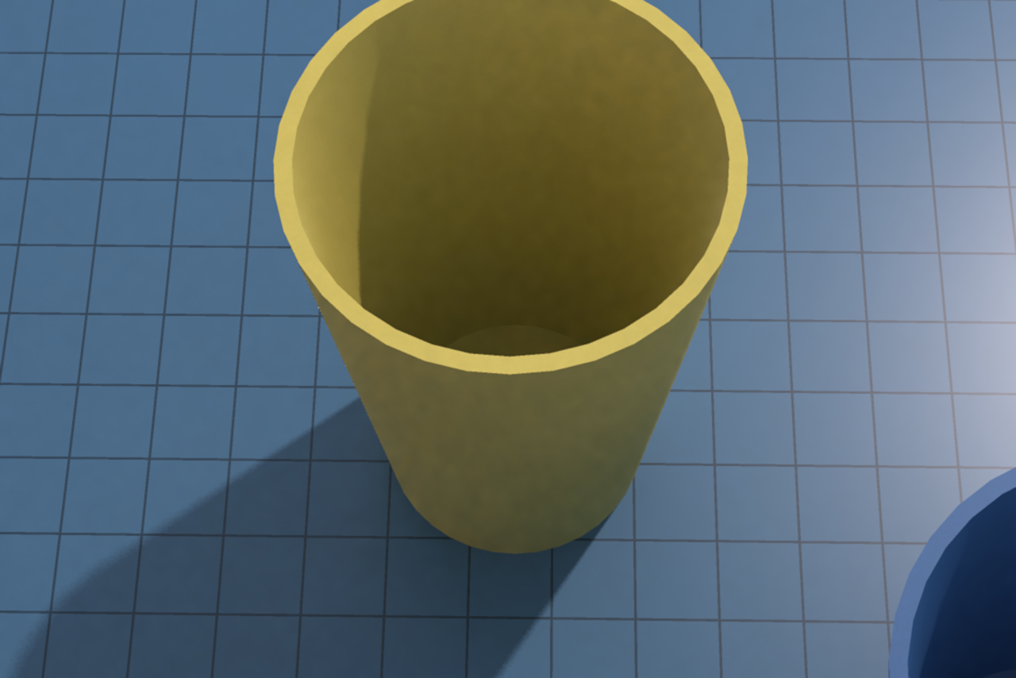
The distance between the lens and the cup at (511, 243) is 40.8 cm.
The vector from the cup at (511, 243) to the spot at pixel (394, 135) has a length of 5.1 cm.
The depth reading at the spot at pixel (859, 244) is 44.7 cm.
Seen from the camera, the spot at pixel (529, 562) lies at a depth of 41.4 cm.
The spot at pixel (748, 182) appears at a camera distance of 45.4 cm.
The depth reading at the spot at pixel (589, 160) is 37.8 cm.
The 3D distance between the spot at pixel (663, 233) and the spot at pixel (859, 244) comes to 8.9 cm.
